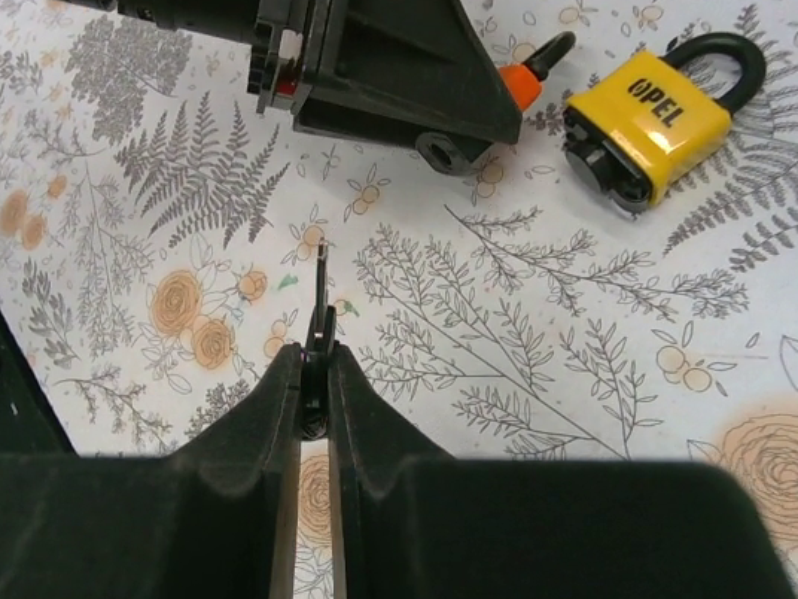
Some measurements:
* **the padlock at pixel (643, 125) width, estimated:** 4.5 centimetres
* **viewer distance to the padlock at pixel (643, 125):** 20.6 centimetres
